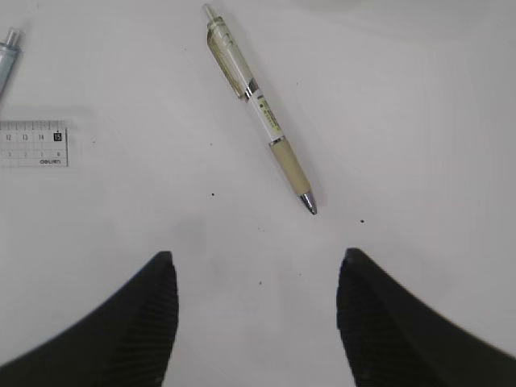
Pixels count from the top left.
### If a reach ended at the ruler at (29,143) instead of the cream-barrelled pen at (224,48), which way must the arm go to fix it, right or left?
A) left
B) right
B

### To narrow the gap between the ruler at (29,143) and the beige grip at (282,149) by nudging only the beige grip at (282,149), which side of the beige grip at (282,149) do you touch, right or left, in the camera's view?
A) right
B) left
A

